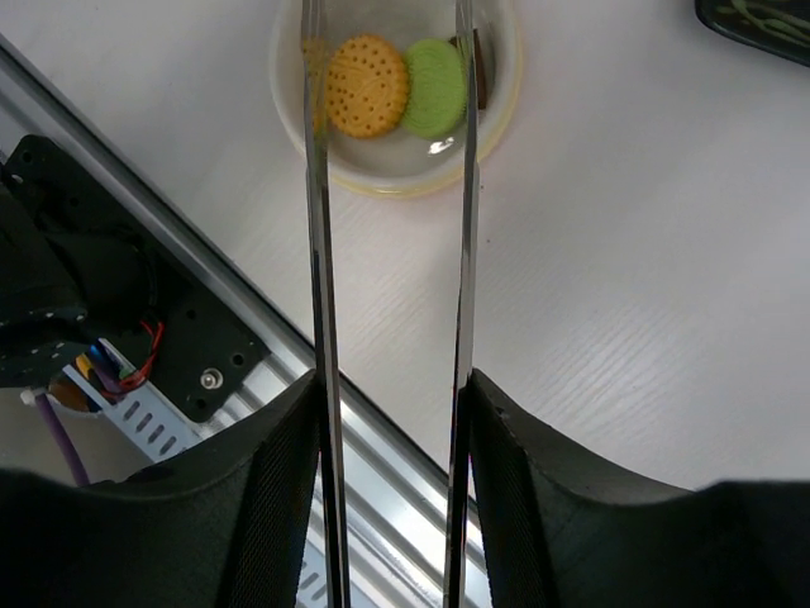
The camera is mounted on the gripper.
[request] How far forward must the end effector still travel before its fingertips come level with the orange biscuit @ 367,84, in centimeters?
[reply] 15.3 cm
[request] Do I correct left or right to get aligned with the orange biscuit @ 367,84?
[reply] Left
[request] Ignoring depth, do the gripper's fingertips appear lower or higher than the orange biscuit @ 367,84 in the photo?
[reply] Lower
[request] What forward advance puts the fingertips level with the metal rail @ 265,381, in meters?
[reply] 0.083 m
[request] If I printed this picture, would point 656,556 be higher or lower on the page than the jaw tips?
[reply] Lower
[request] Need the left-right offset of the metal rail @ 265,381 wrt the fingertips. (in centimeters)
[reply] 8.3 cm left
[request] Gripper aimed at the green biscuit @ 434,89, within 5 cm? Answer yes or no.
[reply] Yes
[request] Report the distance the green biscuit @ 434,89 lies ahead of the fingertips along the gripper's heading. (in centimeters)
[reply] 14.4 cm
